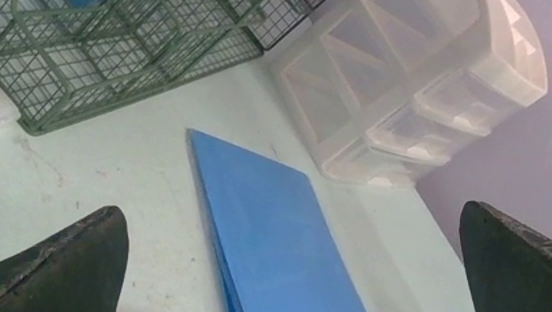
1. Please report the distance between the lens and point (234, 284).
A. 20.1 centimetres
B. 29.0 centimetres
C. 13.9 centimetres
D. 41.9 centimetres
D
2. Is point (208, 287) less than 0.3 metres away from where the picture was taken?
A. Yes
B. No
B
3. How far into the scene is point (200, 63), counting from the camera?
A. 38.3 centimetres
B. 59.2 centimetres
B
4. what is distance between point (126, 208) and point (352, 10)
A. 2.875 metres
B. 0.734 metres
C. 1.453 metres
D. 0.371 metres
D
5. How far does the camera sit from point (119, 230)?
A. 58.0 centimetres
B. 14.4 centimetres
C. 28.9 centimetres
B
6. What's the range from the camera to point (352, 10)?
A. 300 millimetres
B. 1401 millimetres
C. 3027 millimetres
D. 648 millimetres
D
